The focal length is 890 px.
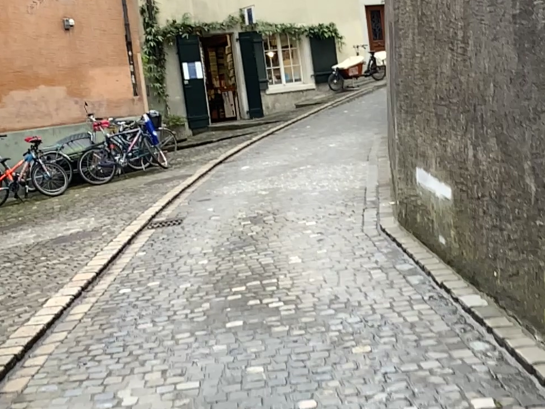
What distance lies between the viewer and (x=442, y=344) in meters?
4.54

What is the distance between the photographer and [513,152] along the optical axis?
4.41 m

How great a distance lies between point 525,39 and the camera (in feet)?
13.7

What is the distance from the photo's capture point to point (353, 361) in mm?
4479

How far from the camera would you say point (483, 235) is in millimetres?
4928

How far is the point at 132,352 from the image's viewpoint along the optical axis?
4.91 meters
